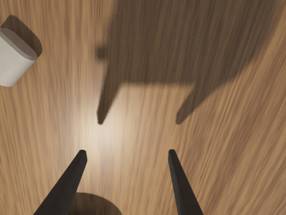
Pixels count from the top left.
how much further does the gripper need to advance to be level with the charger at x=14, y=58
Around 1.4 cm to go.
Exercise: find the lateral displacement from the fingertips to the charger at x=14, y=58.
Maybe 8.2 cm left.
